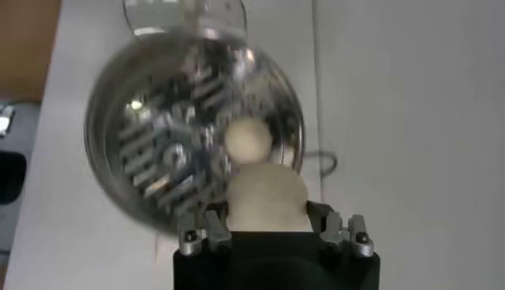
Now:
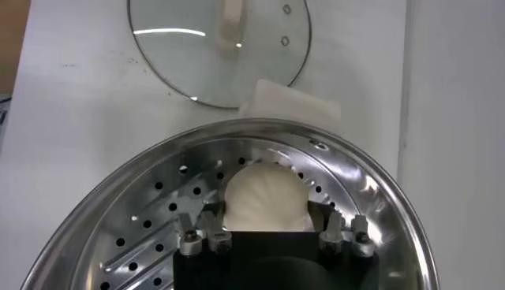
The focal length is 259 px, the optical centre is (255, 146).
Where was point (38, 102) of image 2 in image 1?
[68, 75]
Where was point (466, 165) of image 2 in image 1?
[369, 117]
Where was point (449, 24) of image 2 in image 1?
[345, 26]
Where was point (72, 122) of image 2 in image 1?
[90, 87]
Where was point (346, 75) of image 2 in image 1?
[274, 58]
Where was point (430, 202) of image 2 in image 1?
[344, 142]
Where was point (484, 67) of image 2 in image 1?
[374, 54]
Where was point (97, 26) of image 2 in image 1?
[105, 30]
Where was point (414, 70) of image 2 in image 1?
[323, 55]
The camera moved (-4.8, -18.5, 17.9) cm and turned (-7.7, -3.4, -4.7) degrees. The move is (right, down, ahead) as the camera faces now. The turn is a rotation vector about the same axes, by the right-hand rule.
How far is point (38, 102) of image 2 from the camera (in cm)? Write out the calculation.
In image 1: (68, 75)
Lens distortion: small
Corrected for the turn = (68, 75) rotated by (7.7, 3.4, 4.7) degrees = (90, 25)
Parallax in y = 25 − 102 = -77 px
Pixels from centre = 25 − 146 = -121 px
Depth = (focal length × move down − pixels from centre × move ahead) ÷ parallax = (259 × (-18.5) − (-121) × 17.9) ÷ (-77) = (-4791.5 − (-2165.9)) ÷ (-77) = -2625.6 ÷ (-77) = 34.1 cm
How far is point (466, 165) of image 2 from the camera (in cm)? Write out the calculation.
In image 1: (369, 117)
Lens distortion: small
Corrected for the turn = (369, 117) rotated by (7.7, 3.4, 4.7) degrees = (394, 90)
Parallax in y = 90 − 165 = -75 px
Pixels from centre = 90 − 146 = -56 px
Depth = (focal length × move down − pixels from centre × move ahead) ÷ parallax = (259 × (-18.5) − (-56) × 17.9) ÷ (-75) = (-4791.5 − (-1002.4)) ÷ (-75) = -3789.1 ÷ (-75) = 50.5 cm
